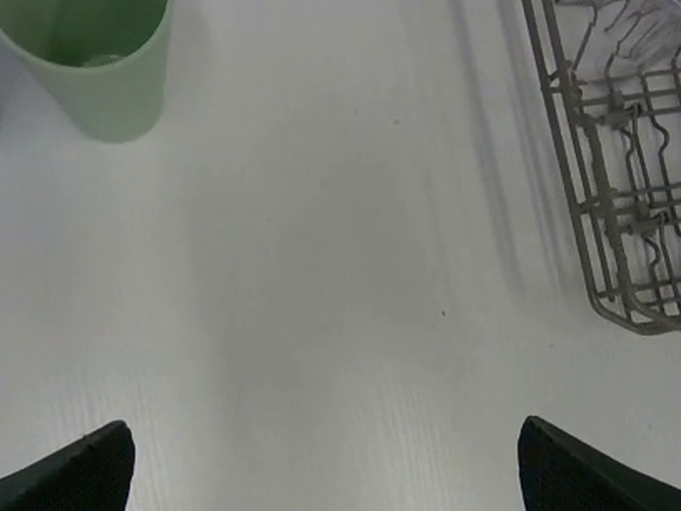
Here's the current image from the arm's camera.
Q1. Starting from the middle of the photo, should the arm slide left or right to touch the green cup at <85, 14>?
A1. left

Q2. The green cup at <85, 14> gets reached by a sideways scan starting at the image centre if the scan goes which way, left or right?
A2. left

